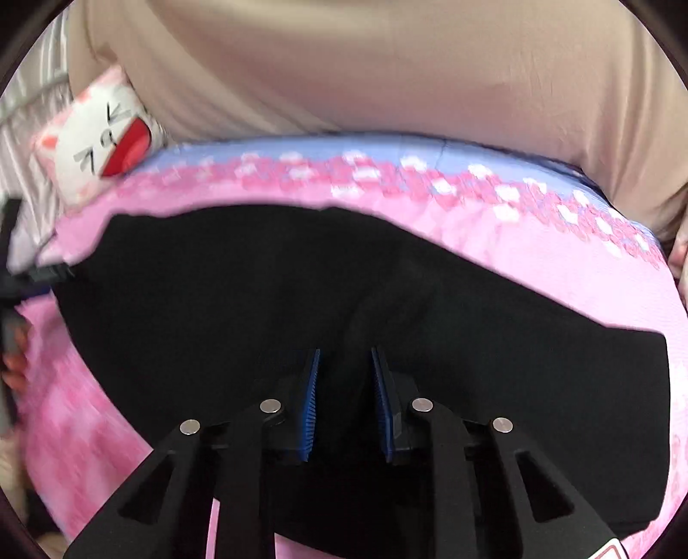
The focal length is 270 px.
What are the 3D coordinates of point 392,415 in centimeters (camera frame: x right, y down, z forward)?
(1.4, 3.8, 7.2)

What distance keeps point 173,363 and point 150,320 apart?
0.042 metres

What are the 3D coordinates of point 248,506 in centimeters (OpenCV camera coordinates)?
(-2.0, 4.4, 3.7)

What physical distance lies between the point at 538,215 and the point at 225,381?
354mm

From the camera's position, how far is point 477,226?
9.42 inches

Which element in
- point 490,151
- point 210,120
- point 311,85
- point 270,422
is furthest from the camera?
point 210,120

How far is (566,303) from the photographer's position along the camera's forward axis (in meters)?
0.168

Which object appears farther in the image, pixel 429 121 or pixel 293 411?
pixel 429 121

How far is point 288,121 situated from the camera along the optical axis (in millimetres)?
416

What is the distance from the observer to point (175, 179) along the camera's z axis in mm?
392

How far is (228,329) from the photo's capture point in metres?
0.147

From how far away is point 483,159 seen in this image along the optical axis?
34.6 cm

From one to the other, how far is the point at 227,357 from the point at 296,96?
41.4 centimetres

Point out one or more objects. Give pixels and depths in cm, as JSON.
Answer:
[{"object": "pink rose-print bedsheet", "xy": [387, 180], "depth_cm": 31.1}]

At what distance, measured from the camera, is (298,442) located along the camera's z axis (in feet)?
0.206

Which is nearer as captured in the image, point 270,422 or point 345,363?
point 270,422

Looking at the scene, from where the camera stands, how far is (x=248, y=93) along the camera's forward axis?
14.29 inches

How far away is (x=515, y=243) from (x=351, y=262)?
0.172 m
